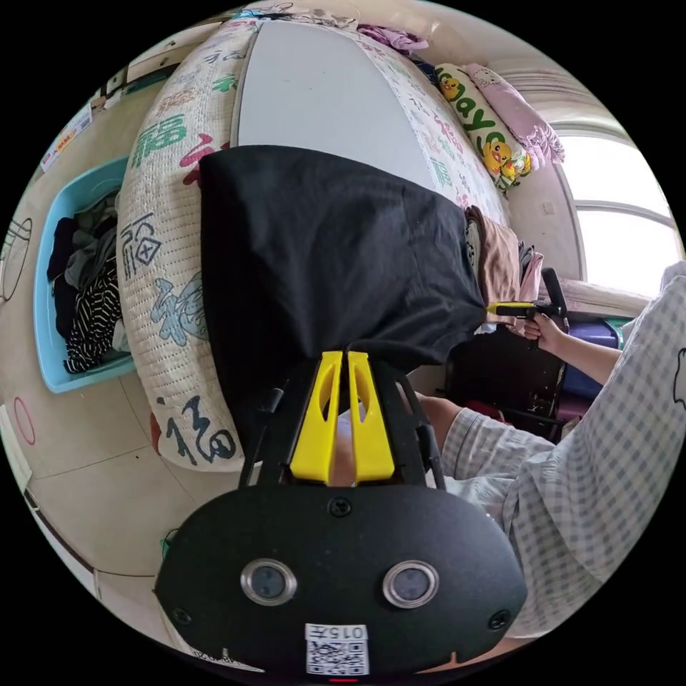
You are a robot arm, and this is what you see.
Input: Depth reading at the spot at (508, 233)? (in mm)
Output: roughly 651 millimetres
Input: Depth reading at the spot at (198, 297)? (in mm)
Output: roughly 215 millimetres
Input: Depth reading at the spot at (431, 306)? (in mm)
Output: roughly 447 millimetres
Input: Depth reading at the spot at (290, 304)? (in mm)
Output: roughly 258 millimetres
